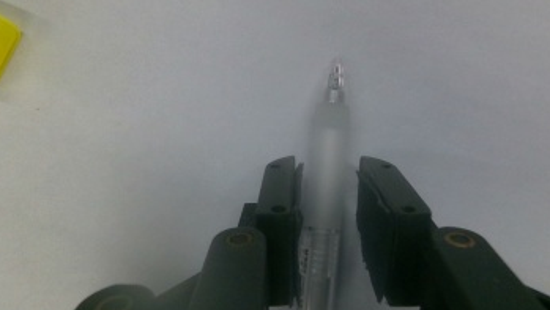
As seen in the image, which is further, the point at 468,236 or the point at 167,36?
the point at 167,36

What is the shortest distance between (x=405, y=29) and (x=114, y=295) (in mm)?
117

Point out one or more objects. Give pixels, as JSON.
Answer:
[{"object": "clear pen", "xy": [327, 143]}]

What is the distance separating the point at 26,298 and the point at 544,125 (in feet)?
0.598

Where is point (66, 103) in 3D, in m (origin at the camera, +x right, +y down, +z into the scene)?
(-0.070, -0.017, 0.120)

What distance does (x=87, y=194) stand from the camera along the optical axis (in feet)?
0.381

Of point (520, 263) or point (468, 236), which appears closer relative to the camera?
point (468, 236)

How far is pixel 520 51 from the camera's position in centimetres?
11.6

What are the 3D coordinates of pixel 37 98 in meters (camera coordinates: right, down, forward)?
(-0.080, -0.019, 0.121)

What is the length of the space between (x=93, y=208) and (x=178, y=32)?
0.066 m

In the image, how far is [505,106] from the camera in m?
0.114

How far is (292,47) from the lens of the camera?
119mm

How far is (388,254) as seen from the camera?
7.0 centimetres

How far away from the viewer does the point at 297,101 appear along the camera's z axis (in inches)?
4.61

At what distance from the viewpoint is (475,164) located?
11.2cm

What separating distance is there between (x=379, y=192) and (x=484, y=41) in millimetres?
81

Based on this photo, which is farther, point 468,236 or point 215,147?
point 215,147

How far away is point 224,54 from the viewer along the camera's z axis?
0.394 ft
